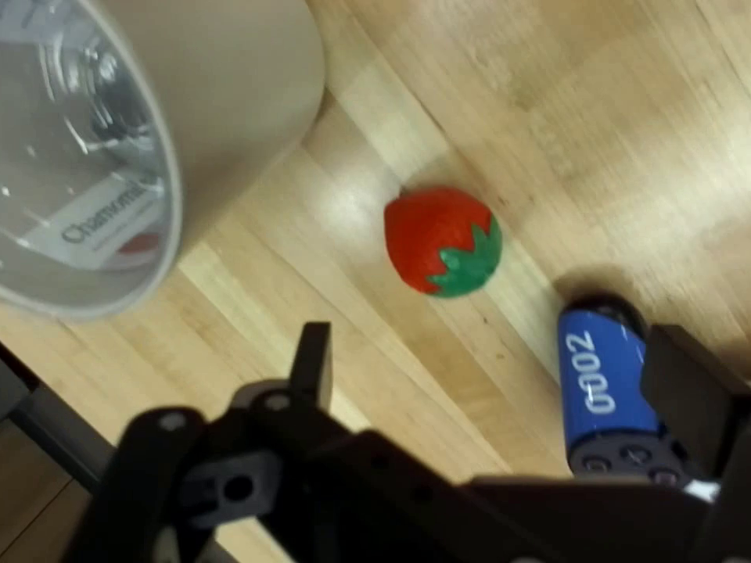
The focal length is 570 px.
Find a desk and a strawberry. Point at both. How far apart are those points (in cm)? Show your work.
Desk: pixel (704, 172), depth ≈ 20.8 cm
Strawberry: pixel (439, 238), depth ≈ 21.0 cm
Difference across the image ≈ 9.9 cm
Depth difference = 21.0 - 20.8 = 0.2 cm
Straight-line distance = √(difference across the image² + depth difference²) = √(9.9² + 0.2²) = 9.9 cm
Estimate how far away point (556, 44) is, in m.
0.201
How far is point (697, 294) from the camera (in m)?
0.232
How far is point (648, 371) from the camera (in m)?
0.158
